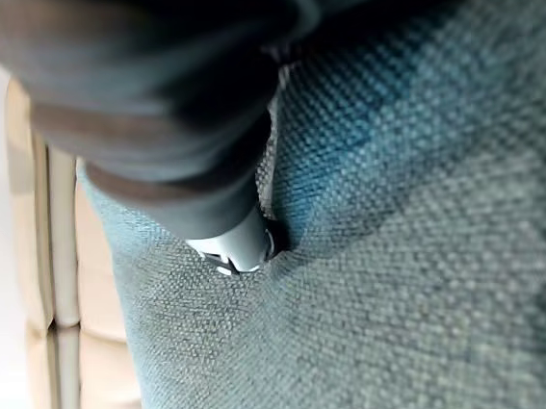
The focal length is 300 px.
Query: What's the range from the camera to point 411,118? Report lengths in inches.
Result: about 3.0 inches
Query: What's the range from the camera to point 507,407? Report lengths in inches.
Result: about 2.4 inches
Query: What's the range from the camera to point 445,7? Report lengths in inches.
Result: about 2.7 inches
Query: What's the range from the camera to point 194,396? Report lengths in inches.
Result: about 4.9 inches
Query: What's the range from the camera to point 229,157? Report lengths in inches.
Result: about 2.7 inches
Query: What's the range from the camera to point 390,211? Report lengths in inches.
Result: about 3.2 inches
